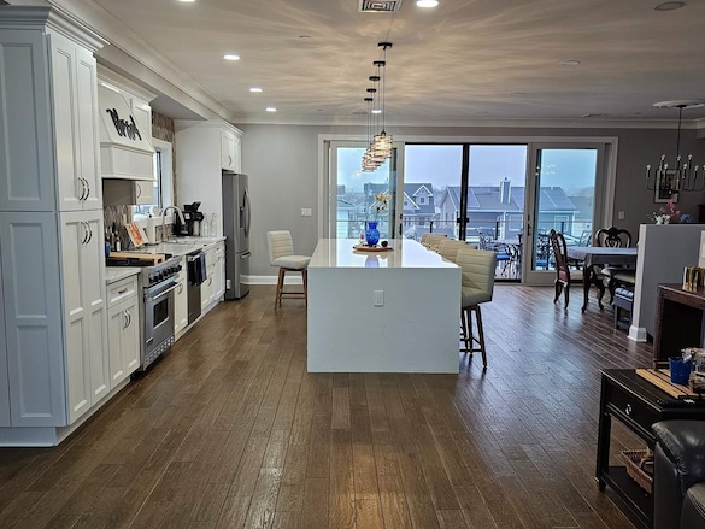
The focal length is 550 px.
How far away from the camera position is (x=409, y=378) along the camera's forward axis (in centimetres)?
436

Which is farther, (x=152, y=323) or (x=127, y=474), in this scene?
(x=152, y=323)

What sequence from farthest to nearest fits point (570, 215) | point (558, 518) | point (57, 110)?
point (570, 215), point (57, 110), point (558, 518)

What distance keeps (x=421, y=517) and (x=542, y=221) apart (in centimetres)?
755

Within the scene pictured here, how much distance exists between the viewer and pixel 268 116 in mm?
8486

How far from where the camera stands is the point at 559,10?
3516 millimetres

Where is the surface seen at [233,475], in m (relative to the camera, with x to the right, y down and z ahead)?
(-0.61, 1.08, 2.81)

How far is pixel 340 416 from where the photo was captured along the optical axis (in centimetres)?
359

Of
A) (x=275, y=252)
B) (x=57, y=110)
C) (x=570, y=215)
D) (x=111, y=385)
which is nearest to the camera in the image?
(x=57, y=110)

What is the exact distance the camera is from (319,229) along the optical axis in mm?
8862

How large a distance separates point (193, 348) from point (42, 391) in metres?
2.12

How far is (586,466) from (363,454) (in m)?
1.20

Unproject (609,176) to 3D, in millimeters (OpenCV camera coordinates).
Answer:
(4208, -1441, 9022)

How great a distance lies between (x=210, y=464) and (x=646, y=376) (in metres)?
2.20

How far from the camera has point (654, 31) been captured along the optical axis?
3.96 m

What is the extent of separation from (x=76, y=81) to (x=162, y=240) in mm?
3544

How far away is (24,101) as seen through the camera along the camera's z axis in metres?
2.92

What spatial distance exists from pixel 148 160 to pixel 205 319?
2121 mm

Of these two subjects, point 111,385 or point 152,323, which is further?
point 152,323

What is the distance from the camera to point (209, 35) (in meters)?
4.17

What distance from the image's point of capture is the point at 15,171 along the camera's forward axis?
2.95 m

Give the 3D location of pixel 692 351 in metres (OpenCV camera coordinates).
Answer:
(1.45, 0.37, 2.34)

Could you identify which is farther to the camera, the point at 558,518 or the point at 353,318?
the point at 353,318
